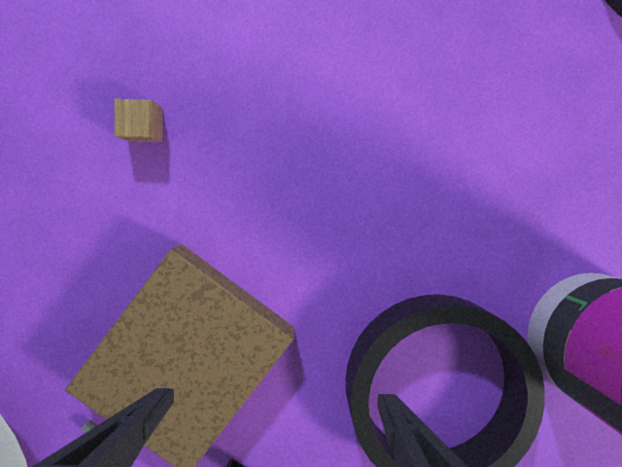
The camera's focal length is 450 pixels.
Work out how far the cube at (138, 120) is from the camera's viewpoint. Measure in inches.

8.0 inches

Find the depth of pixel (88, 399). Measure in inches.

8.2 inches

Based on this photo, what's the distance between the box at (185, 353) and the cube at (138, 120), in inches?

4.3 inches

